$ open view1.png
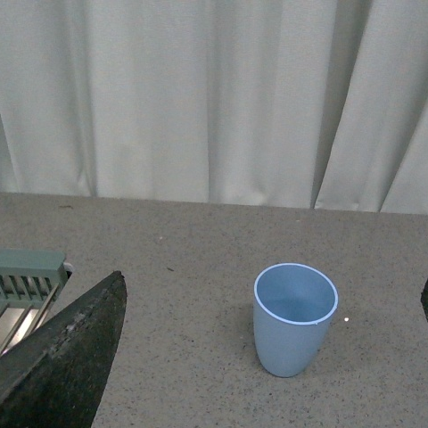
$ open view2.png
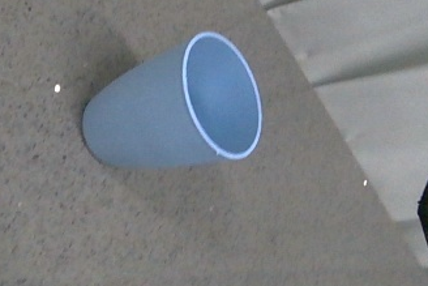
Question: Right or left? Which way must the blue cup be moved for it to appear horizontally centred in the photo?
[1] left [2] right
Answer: 2

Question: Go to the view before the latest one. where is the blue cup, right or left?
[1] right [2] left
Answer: 1

